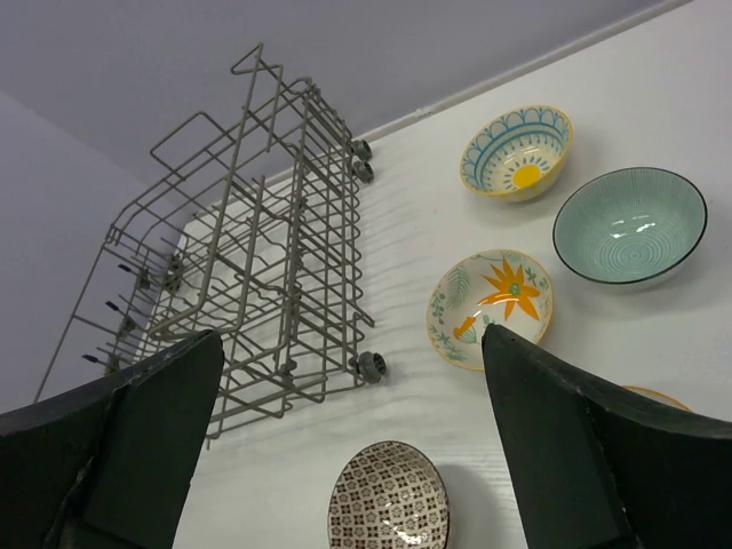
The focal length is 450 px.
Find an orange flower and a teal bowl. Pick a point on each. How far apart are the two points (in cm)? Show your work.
Orange flower: at (511, 292), depth ≈ 44.7 cm
Teal bowl: at (631, 225), depth ≈ 39.6 cm
Gap in the image plane ≈ 10.9 cm
Depth gap = 44.7 - 39.6 = 5.1 cm
Total distance = sqrt(gap in the image plane^2 + depth gap^2) = sqrt(10.9^2 + 5.1^2) = 12.0 cm
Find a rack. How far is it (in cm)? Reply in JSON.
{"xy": [293, 265], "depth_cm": 42.5}
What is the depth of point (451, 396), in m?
0.45
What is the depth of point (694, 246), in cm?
32.4
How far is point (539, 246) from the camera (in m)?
0.47
